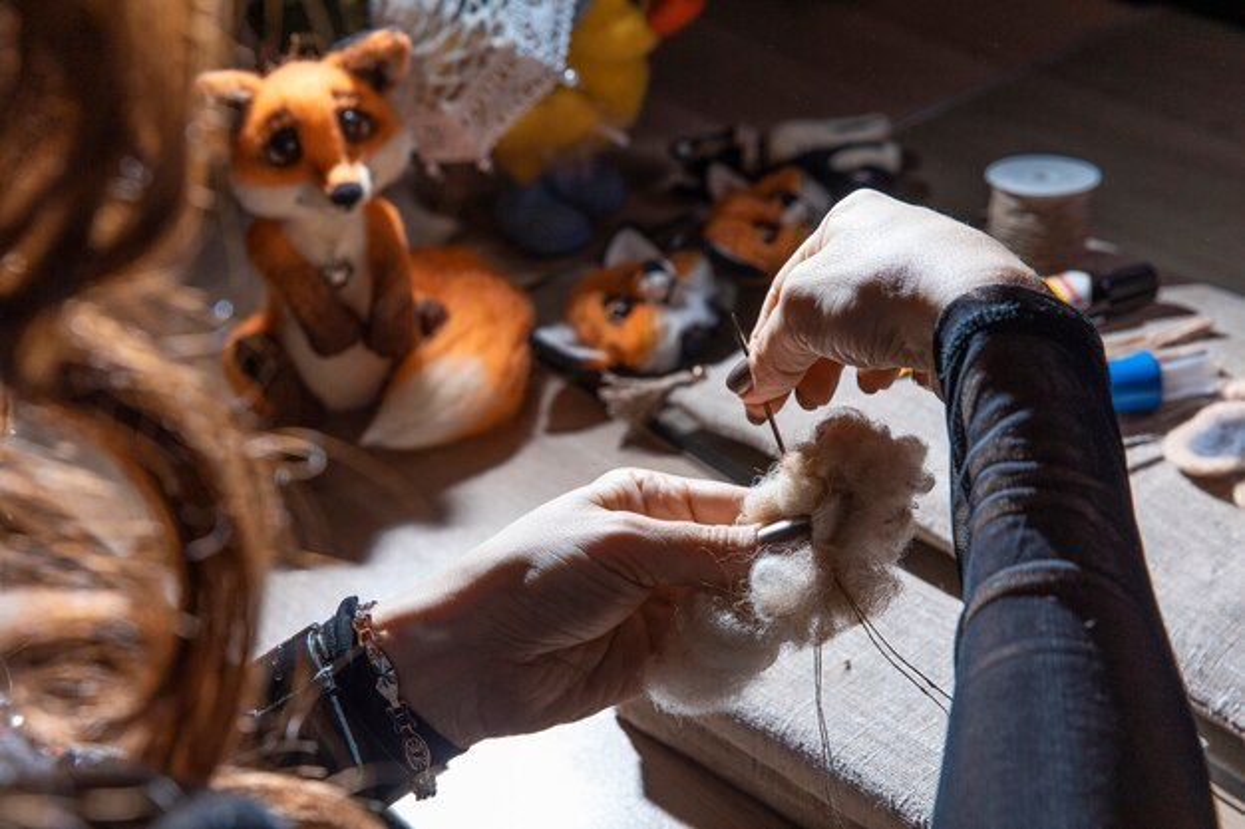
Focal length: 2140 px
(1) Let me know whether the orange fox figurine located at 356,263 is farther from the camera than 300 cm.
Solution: No
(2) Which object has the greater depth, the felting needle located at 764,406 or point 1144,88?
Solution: point 1144,88
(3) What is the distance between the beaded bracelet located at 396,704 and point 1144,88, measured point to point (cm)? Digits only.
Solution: 68.2
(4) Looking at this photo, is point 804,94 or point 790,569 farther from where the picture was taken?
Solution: point 804,94
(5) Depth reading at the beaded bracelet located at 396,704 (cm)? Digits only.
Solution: 84.2
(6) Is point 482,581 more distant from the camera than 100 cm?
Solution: No
